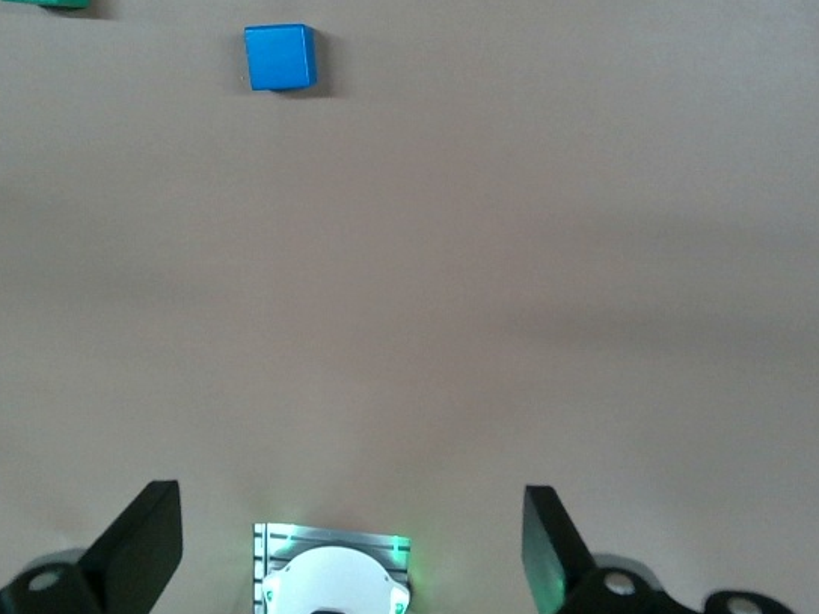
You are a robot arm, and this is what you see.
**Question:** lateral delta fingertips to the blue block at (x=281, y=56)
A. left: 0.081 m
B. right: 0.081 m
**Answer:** A.

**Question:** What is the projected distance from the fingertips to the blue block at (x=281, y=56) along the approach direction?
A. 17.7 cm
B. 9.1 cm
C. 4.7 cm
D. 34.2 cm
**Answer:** D.

